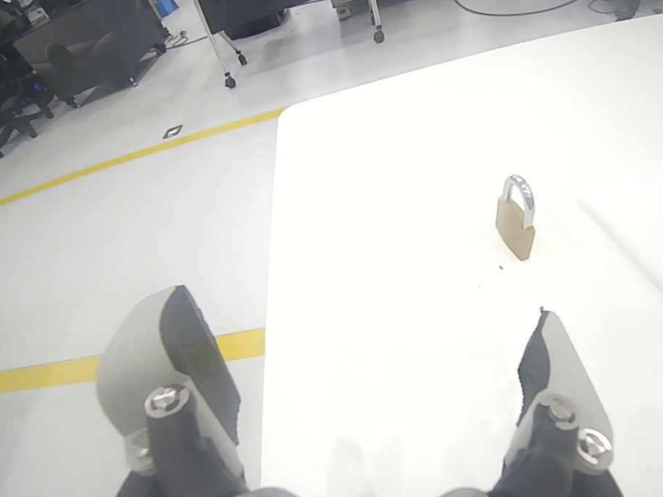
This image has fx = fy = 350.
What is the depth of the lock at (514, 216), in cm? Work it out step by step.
Real span ≈ 6.4 cm
Edge pixels: (513, 175), (515, 256)
Span in pixels = sqrt((515 - 513)^2 + (256 - 175)^2) = 81 px
Distance = focal length * real span / span in pixels = 350 * 6.4 / 81 = 27.7 cm
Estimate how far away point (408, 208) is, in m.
0.334
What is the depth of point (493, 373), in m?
0.235
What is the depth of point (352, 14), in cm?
275.6
